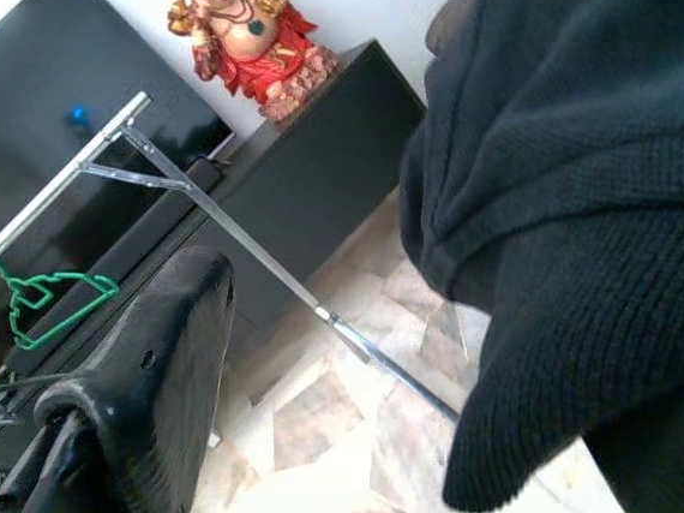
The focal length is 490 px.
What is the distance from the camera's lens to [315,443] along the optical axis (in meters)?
1.244

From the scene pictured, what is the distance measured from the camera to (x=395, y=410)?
1.130m

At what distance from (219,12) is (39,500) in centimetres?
136.0

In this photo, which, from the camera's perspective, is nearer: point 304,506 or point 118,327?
point 118,327

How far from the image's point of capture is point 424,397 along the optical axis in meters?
1.027

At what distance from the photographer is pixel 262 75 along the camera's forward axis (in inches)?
50.40

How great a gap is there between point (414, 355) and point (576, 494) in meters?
0.507

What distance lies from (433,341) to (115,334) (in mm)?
1190

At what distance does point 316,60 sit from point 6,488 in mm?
1311

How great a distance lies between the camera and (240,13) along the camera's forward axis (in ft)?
4.006

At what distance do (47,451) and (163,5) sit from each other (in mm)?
1442

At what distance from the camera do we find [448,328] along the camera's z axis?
3.977 feet

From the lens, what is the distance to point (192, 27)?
123.5cm

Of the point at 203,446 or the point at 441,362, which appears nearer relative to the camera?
the point at 203,446

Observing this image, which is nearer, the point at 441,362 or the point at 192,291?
the point at 192,291

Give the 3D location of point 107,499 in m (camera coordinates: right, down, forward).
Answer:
(-0.036, 0.037, 0.073)

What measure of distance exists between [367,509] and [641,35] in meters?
1.065

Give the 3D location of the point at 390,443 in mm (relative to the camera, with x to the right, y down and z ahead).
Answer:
(106, 412, 1066)

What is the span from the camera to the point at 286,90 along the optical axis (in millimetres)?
1270

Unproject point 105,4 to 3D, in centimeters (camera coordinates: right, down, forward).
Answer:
(-60.9, -64.8, 120.7)

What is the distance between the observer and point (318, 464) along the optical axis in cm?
117.5
